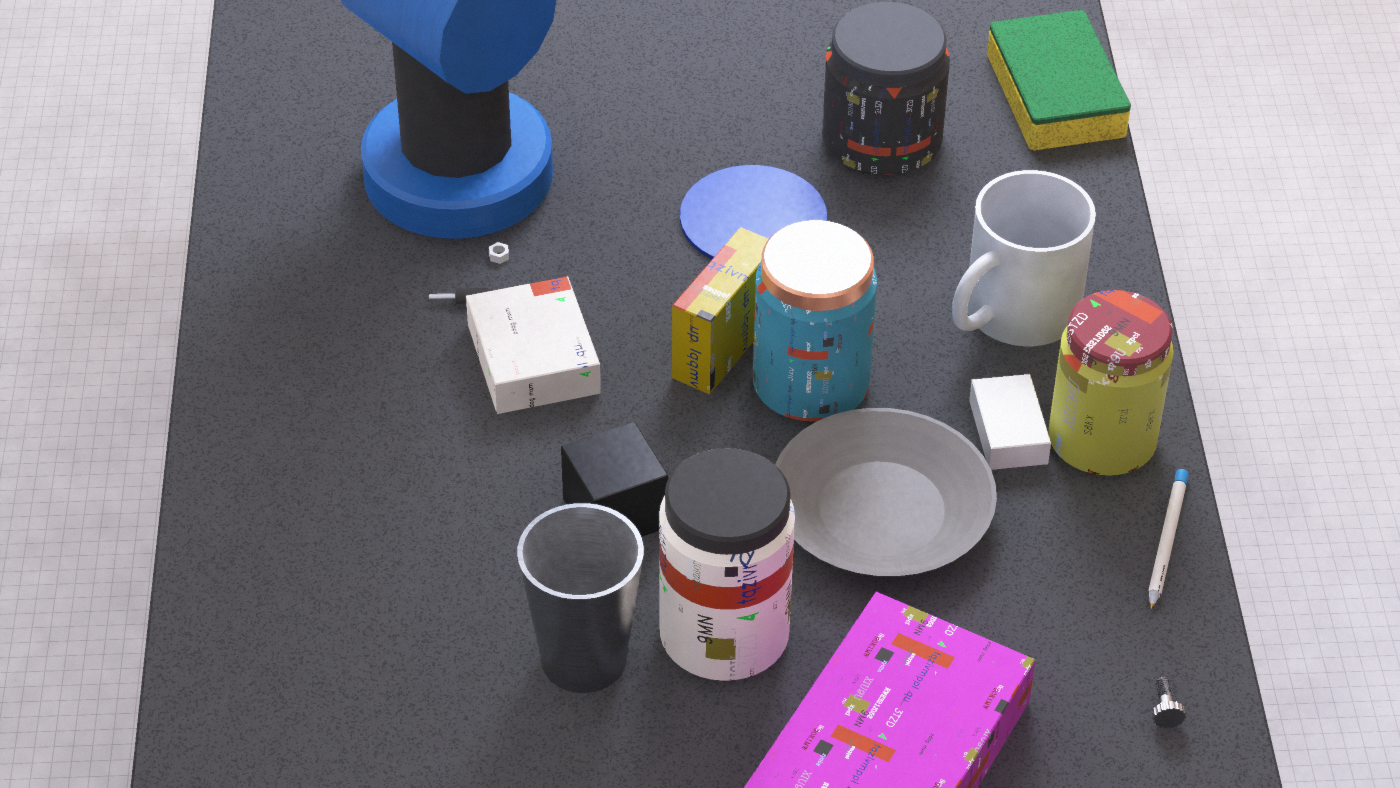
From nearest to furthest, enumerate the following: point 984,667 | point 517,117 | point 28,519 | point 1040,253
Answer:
point 984,667
point 1040,253
point 517,117
point 28,519

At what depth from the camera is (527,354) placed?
185.8 cm

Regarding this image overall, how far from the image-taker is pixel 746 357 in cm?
189.9

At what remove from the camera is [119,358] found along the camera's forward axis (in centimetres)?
275.9

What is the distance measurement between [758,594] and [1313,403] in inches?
47.79

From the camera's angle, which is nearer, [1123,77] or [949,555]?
[949,555]

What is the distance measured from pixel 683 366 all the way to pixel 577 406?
0.074m

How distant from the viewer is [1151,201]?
9.599 ft

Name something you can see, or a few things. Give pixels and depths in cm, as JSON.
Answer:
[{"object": "coaster", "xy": [746, 205], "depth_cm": 199.5}]

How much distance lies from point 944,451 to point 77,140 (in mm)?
1435

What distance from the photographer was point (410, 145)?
196.2 cm

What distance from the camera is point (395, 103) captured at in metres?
2.019

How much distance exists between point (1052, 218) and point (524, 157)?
1.195 feet

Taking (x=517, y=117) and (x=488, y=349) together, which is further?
(x=517, y=117)

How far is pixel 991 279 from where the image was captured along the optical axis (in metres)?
1.879

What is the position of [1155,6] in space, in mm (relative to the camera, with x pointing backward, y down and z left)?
(-3144, -424, -498)

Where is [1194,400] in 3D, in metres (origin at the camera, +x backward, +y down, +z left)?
(-2.733, 0.006, -0.470)

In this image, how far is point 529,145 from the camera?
1.990 meters
